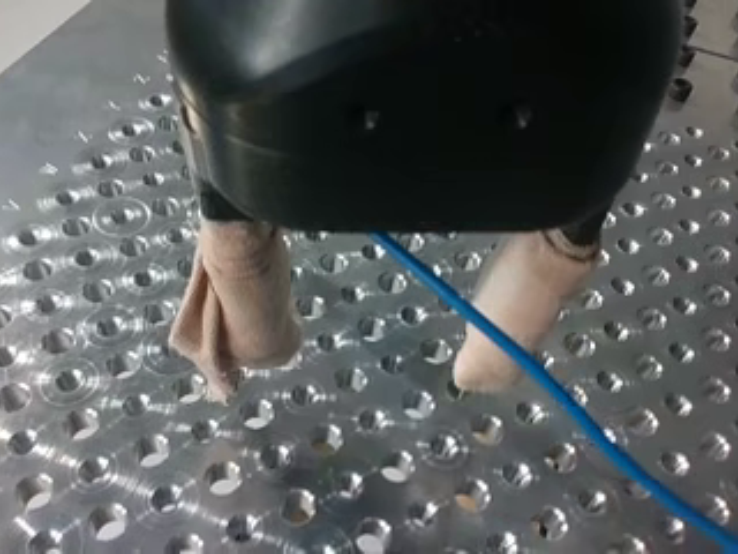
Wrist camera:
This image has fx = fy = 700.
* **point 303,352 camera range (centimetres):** 20
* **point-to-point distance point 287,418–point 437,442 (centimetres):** 4
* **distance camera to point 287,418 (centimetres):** 19
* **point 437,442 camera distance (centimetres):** 19
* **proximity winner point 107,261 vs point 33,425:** point 33,425
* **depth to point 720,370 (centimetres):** 22
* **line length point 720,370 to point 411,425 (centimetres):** 10
